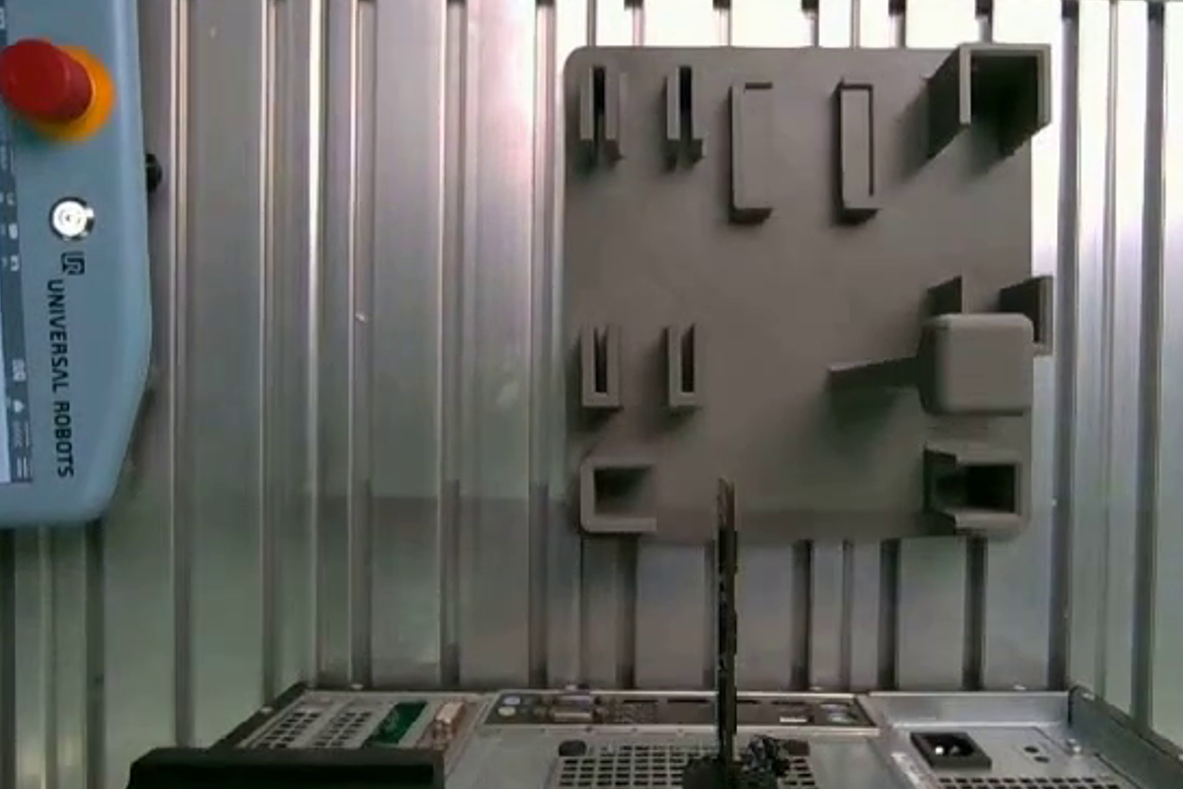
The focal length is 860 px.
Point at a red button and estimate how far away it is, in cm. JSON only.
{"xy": [42, 81], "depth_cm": 31.8}
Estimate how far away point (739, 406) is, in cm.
37.9
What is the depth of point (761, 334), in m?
0.378
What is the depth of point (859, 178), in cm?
36.9
